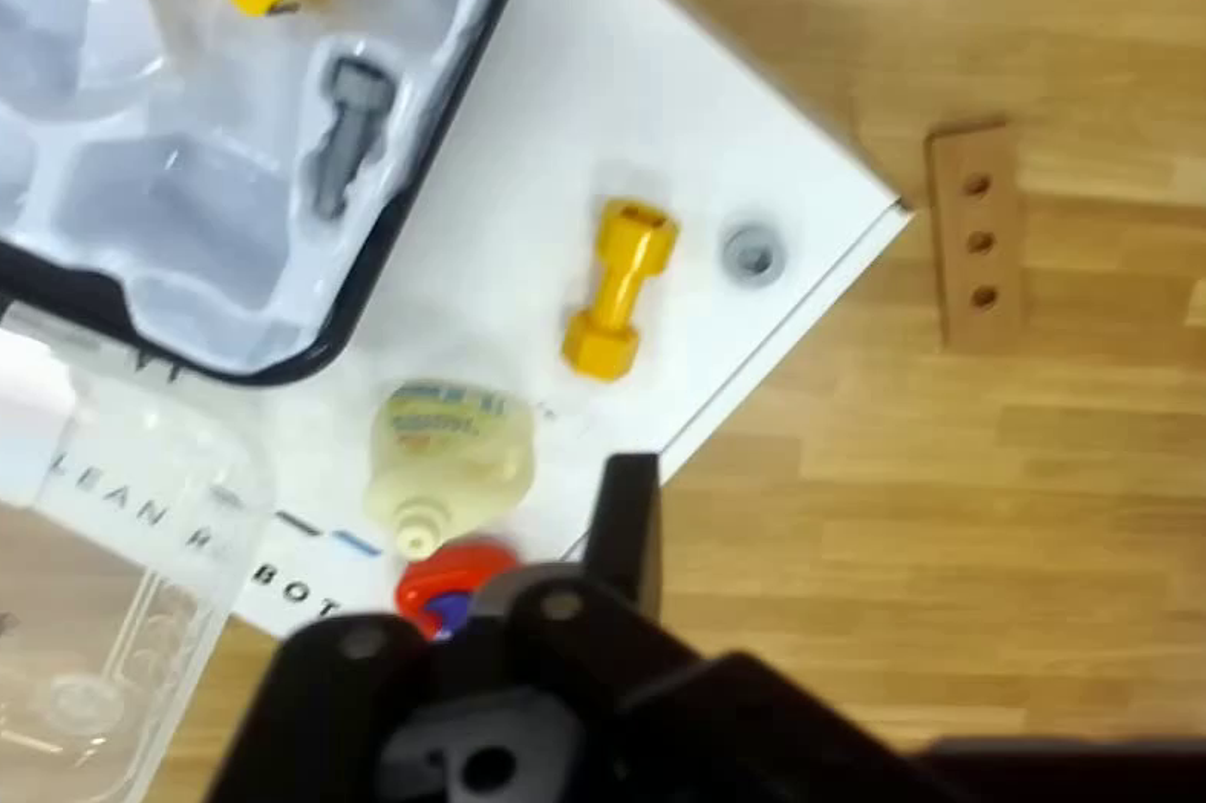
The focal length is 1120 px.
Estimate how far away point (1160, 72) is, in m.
0.533
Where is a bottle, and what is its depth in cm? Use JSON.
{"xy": [450, 427], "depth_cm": 40.8}
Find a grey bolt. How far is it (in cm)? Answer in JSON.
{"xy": [363, 87], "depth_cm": 34.2}
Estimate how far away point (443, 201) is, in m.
0.414
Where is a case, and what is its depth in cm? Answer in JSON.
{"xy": [57, 126], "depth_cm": 34.4}
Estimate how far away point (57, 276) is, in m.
0.369
